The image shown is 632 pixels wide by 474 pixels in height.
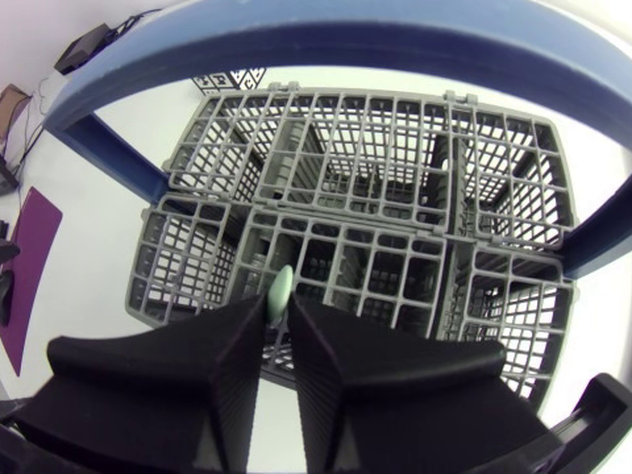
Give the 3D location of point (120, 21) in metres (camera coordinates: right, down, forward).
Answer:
(-0.560, -0.639, 0.570)

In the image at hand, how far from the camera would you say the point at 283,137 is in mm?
148

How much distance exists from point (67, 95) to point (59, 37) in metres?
1.236

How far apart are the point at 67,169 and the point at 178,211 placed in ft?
1.530

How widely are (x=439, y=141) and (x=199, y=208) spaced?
0.126m

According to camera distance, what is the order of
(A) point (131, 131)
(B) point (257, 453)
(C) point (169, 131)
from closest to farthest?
(B) point (257, 453) < (C) point (169, 131) < (A) point (131, 131)

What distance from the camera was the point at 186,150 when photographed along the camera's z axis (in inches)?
6.47

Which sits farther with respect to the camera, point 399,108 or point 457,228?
point 399,108

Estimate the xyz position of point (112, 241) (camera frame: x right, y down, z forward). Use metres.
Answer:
(-0.255, 0.009, 0.315)

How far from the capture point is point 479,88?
261 mm

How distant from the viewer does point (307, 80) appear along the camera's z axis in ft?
1.021

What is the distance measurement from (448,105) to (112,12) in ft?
3.143

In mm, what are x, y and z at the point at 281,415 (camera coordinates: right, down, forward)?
(-25, 149, 217)

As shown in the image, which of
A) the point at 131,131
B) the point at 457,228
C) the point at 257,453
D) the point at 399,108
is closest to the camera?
the point at 457,228

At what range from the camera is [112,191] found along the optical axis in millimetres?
342

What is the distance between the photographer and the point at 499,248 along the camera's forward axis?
106 mm

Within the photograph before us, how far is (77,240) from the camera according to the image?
337mm

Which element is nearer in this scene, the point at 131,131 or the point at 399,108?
the point at 399,108

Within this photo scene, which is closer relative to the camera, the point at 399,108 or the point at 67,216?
the point at 399,108

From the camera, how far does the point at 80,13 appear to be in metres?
0.511

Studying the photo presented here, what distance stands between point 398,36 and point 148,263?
16.1 cm

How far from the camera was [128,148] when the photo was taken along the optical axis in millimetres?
115

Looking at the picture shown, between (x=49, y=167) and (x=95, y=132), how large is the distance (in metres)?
0.590
